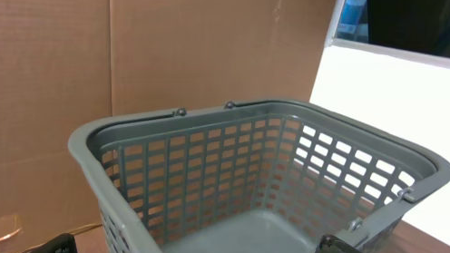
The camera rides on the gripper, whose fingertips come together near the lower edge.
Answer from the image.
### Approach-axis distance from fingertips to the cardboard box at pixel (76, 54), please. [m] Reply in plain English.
The cardboard box at pixel (76, 54) lies ahead of the gripper tips, along the gripper axis, by 0.375 m.

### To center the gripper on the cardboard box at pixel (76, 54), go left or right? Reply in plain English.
Relative to the end effector, the cardboard box at pixel (76, 54) falls on the left.

